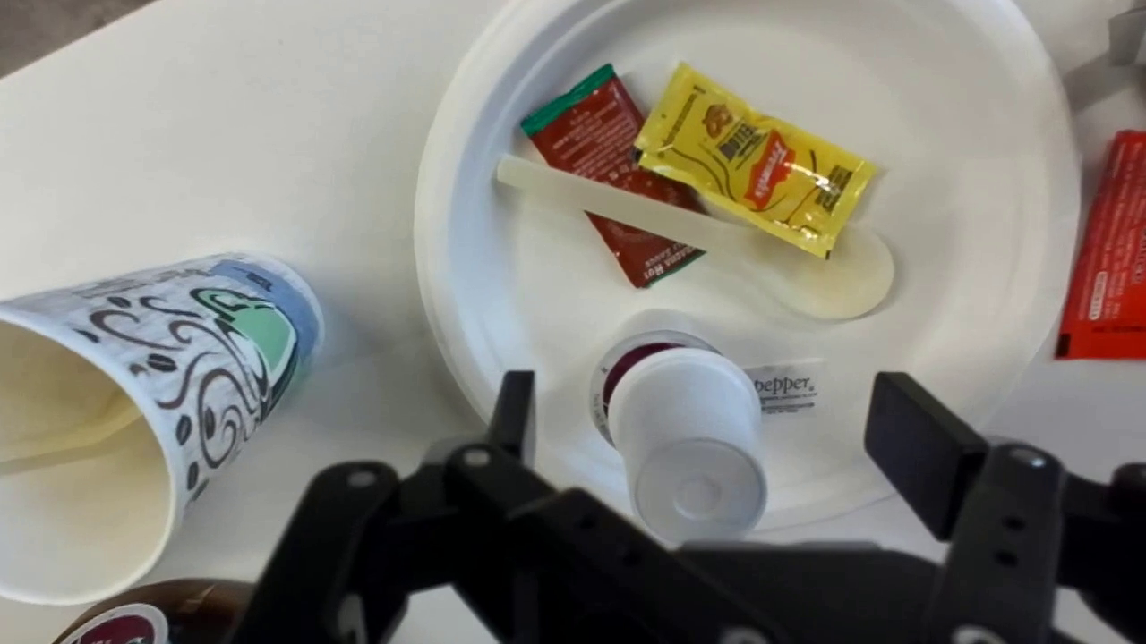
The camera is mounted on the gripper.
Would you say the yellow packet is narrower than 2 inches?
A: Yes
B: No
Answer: A
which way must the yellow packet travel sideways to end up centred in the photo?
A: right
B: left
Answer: B
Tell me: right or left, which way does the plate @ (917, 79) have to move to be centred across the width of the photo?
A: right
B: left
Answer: B
